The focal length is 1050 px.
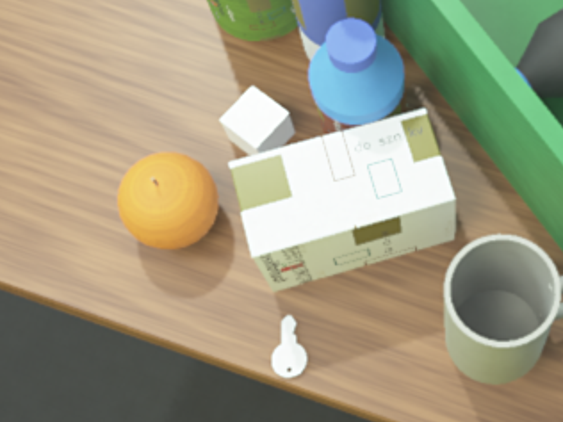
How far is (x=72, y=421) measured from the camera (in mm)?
1638

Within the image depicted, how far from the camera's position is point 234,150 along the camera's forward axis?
0.77 metres

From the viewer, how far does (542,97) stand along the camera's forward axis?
71.2 cm

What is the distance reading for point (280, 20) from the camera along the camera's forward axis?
2.518ft

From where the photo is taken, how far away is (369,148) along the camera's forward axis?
66.4 cm
